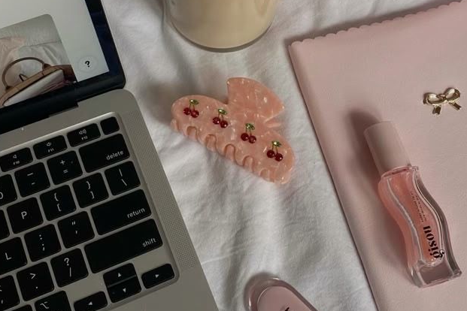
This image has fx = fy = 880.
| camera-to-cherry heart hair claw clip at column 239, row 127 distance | 47 cm. |
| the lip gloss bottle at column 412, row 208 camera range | 45 cm. |
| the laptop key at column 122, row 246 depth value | 43 cm. |
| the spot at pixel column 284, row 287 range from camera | 44 cm. |
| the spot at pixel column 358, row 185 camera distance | 47 cm. |
